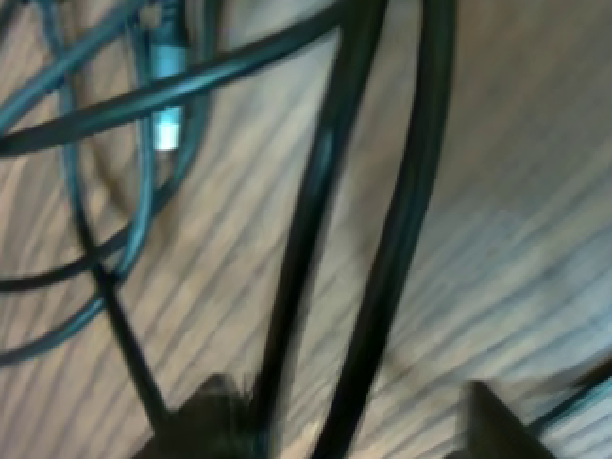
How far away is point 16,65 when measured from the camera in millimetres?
179

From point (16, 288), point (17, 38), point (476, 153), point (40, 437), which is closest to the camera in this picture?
point (476, 153)

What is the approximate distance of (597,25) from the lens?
12.8 centimetres

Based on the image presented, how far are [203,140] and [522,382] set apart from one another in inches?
4.39

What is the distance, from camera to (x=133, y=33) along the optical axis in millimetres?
161

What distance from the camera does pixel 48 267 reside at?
0.21 metres

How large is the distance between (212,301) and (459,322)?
7.4cm

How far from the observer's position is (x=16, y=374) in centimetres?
23.2

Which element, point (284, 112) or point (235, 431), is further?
point (284, 112)

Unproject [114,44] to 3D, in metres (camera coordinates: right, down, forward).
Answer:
(-0.051, -0.050, 0.166)

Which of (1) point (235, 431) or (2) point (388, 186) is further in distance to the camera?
(2) point (388, 186)

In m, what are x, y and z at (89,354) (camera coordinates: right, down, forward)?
(-0.072, 0.042, 0.217)

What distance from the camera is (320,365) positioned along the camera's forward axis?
189mm

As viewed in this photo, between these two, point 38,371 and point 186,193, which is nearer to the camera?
point 186,193

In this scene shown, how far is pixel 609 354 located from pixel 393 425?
0.07 meters

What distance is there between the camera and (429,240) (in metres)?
0.16

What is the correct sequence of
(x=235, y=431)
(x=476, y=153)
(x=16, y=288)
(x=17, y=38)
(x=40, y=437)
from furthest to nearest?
(x=40, y=437) → (x=16, y=288) → (x=17, y=38) → (x=476, y=153) → (x=235, y=431)

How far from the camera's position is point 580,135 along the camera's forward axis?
138 mm

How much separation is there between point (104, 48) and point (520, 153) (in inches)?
4.34

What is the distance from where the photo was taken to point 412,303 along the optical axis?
0.560ft

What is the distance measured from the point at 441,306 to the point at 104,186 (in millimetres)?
104

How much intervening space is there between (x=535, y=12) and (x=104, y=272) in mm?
145

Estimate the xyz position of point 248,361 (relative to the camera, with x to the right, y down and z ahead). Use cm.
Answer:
(-1.7, 4.1, 19.8)
